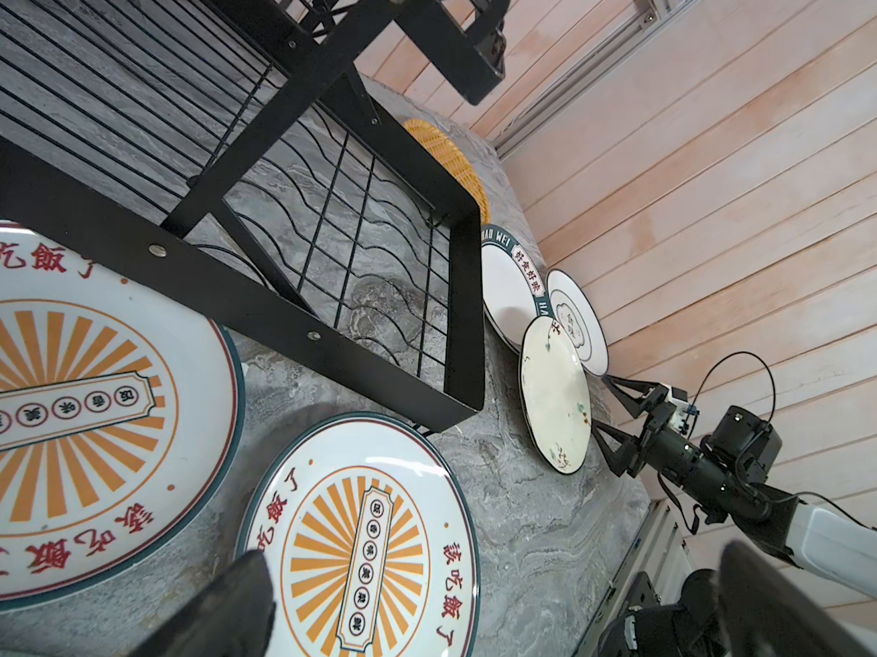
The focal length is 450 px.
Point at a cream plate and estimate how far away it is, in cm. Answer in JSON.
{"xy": [53, 390], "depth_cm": 23.0}
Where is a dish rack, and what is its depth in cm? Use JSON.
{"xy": [111, 75], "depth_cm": 33.3}
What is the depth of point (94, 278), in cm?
26.3
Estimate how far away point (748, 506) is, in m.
0.51
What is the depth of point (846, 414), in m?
0.70
